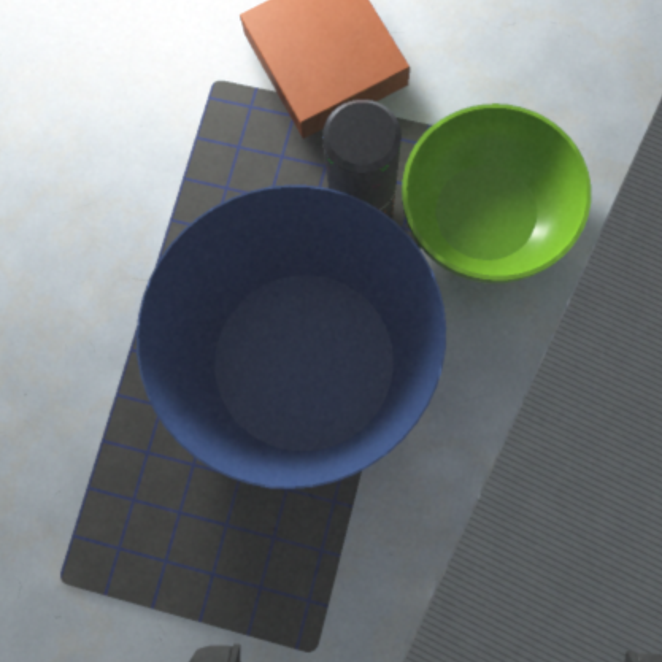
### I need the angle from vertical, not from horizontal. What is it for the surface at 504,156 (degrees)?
52

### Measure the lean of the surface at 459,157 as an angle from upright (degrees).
51

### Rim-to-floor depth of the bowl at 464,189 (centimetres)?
4.4

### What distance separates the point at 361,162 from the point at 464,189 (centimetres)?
16.1

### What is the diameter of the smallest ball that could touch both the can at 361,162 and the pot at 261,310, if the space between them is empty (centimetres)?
0.9

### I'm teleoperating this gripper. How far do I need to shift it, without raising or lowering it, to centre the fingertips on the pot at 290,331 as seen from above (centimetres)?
15.2

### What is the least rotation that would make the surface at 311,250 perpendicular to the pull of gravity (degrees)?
74

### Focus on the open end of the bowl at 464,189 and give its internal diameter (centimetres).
14.0

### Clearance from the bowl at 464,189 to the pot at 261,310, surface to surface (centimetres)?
3.7

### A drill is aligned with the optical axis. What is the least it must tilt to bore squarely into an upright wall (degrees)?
76

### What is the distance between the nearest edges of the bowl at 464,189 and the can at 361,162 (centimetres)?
0.5

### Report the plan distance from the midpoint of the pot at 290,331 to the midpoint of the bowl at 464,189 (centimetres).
19.9

